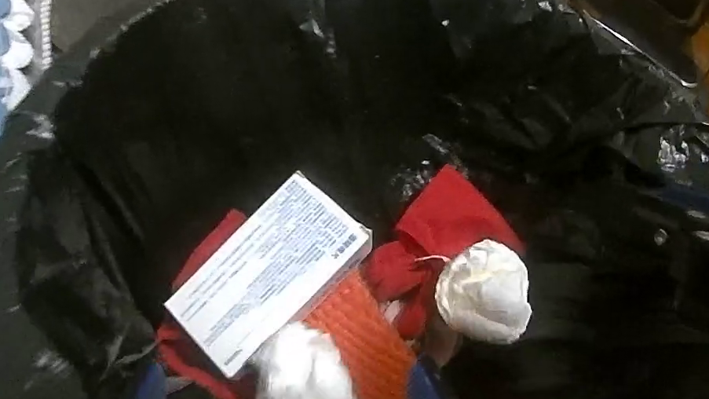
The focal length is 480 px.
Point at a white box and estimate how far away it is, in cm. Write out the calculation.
Position in the image: (296, 246)
Opposite edges: (197, 343), (338, 206)
Apparent span = √((338 - 197)² + (343 - 206)²) = 197 px
Physical span ≈ 10.1 cm
Distance from the camera = focal length × physical span / apparent span = 480 × 10.1 / 197 = 24.6 cm
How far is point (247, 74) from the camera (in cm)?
24.7
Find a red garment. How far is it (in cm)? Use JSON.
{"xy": [449, 217], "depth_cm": 28.9}
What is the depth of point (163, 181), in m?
0.24
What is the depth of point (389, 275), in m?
0.28
